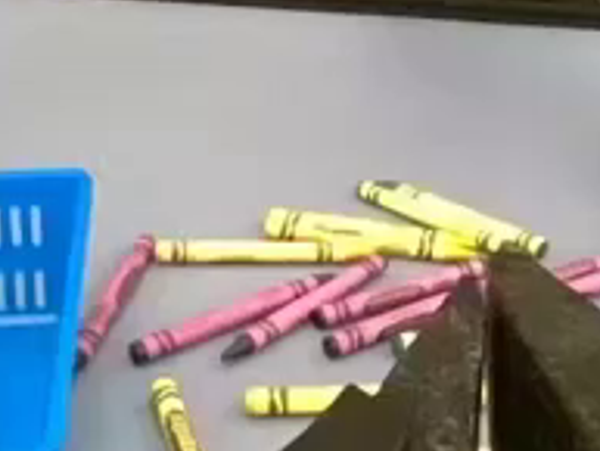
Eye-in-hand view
20 cm — is the spot at (104, 135) closer than that to the camera? (Y/N)
N
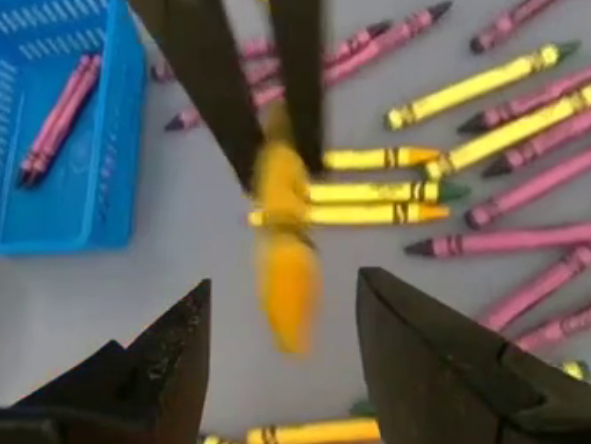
12 cm — is the spot at (284, 397) closer than that to the camera? (Y/N)
N
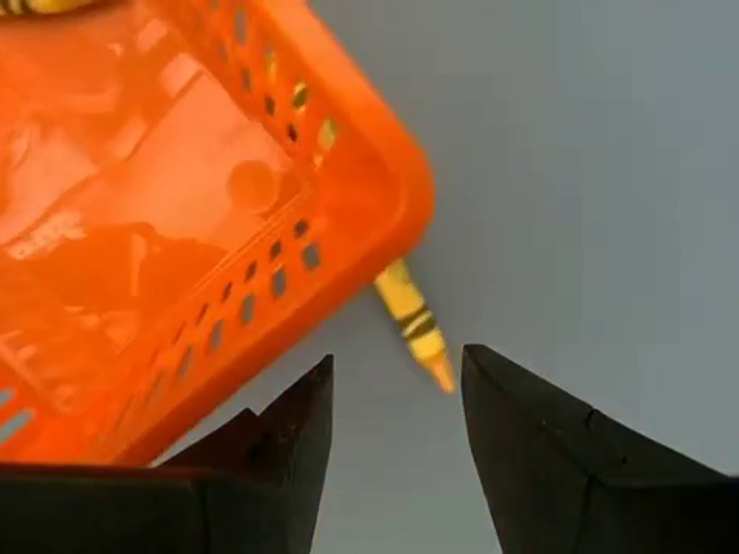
6 cm — is the spot at (558, 77) closer than that to the camera? (Y/N)
N
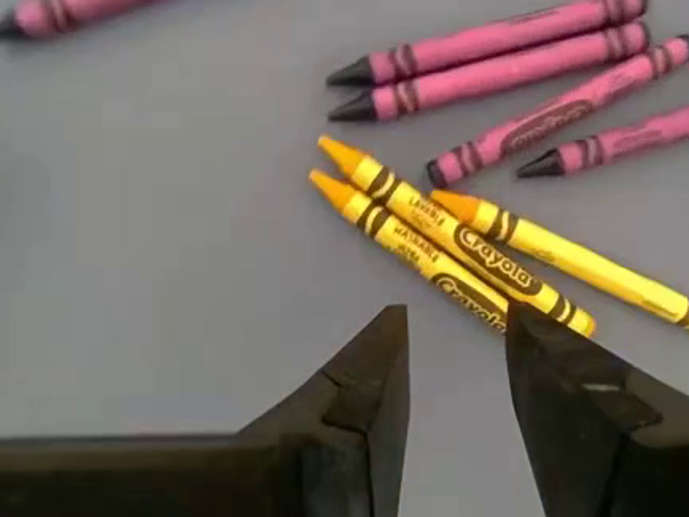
30 cm — is the spot at (140, 298) closer than that to the camera? (Y/N)
Y
